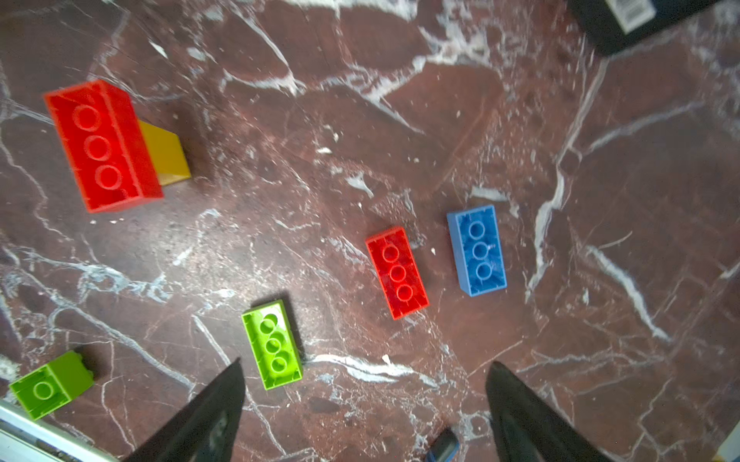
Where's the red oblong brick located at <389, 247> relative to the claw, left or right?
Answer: right
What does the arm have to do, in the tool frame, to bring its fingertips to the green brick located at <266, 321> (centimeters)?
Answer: 8.3 left, then 7.6 down, then 9.9 forward
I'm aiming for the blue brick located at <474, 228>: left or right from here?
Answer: right
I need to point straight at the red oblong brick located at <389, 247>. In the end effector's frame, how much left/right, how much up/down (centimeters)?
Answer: 1.9 right, then 2.1 down
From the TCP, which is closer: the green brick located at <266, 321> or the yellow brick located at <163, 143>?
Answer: green brick
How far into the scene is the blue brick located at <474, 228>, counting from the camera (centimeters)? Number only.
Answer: 21.7
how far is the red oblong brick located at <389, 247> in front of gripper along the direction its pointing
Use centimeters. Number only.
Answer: 12.0
